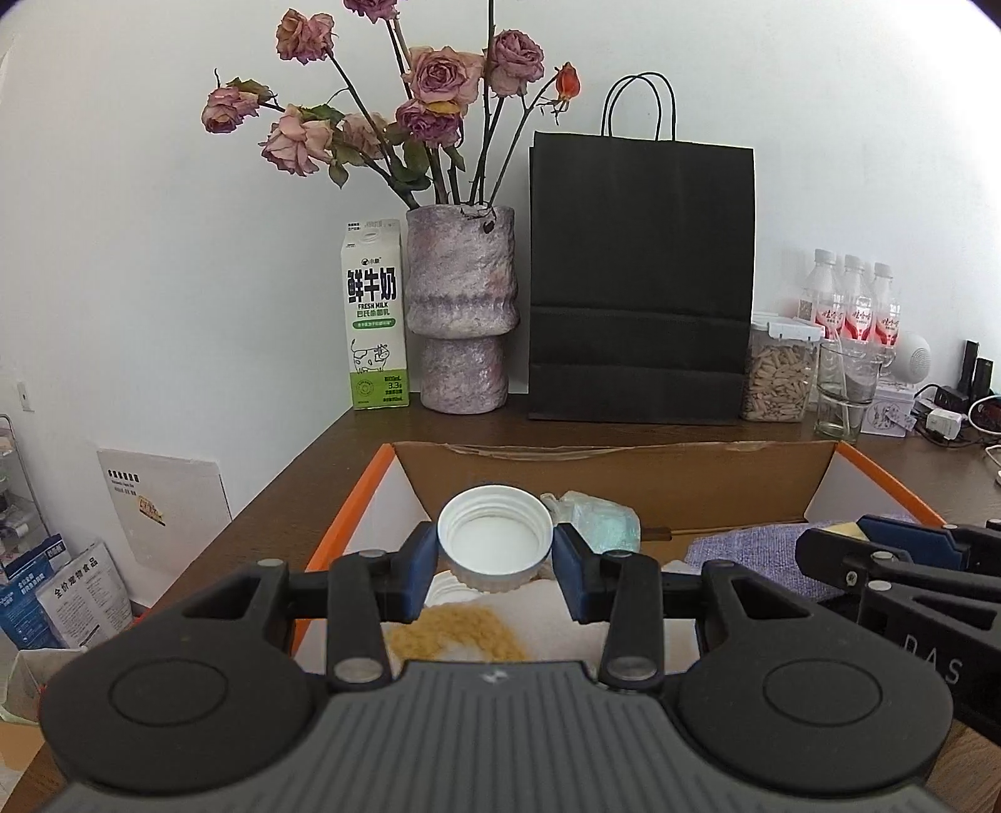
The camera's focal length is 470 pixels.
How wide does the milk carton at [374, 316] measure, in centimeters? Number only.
7.2

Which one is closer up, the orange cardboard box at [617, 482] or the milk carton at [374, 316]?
orange cardboard box

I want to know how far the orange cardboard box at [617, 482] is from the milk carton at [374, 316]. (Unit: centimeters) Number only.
37.6

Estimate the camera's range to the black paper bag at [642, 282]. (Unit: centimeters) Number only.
49.0

